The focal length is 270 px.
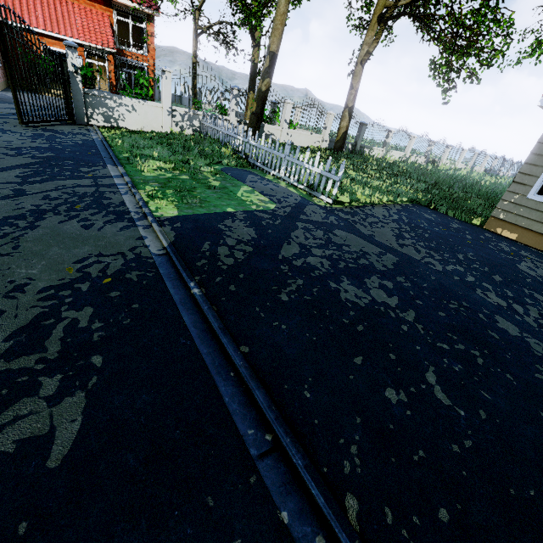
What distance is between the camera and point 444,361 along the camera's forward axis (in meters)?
2.82

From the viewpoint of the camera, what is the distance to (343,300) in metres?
3.45

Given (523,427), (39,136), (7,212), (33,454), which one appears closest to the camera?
(33,454)

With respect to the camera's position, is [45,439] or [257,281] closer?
[45,439]

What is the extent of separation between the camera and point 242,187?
702 centimetres

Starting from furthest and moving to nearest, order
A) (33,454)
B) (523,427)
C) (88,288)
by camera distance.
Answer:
1. (88,288)
2. (523,427)
3. (33,454)

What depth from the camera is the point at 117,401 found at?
75.5 inches

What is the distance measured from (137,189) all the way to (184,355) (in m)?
4.47

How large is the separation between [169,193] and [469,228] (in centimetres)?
788

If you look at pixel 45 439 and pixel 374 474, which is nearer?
pixel 45 439

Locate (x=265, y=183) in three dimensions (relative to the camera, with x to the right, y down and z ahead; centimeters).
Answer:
(-16, -257, 794)

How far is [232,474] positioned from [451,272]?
4825 millimetres

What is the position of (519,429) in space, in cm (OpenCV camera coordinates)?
(209, 133, 228)

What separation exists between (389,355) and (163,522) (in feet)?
7.40

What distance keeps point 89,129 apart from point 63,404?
12.0 meters

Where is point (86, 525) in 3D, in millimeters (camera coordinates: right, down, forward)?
(-931, 1282, 1370)

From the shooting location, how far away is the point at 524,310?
4125mm

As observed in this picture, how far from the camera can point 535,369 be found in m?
2.97

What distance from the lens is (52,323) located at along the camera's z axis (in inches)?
93.5

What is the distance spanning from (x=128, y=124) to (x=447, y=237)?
12.9 m

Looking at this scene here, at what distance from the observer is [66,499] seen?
1.44 meters

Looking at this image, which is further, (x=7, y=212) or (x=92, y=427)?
(x=7, y=212)

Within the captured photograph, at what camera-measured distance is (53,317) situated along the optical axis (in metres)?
2.43
